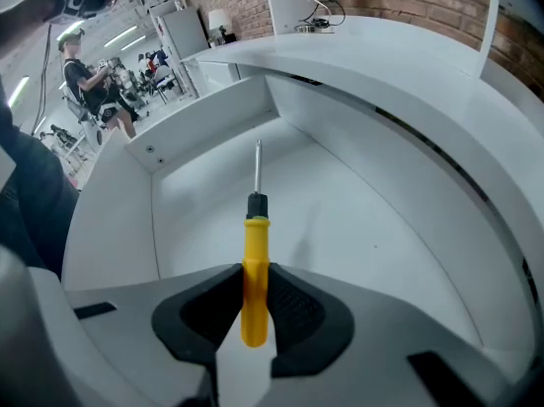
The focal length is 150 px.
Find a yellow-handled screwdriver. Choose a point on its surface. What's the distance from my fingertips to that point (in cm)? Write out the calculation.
Where the fingertips would meet: at (252, 264), depth ≈ 10.7 cm
Yellow-handled screwdriver: at (254, 272), depth ≈ 10.0 cm
Forward = object depth − fingertip depth = 10.0 − 10.7 = -0.7 cm
Right of the fingertips ≈ 0.2 cm
Down from the fingertips ≈ 0.3 cm
Straight-line distance = √(forward² + right² + down²) = √((-0.7)² + 0.2² + 0.3²) = 0.8 cm
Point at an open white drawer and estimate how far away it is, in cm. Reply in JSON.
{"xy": [192, 189], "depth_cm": 21.9}
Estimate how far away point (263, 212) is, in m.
0.108
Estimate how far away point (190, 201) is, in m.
0.207
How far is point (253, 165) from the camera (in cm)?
22.0
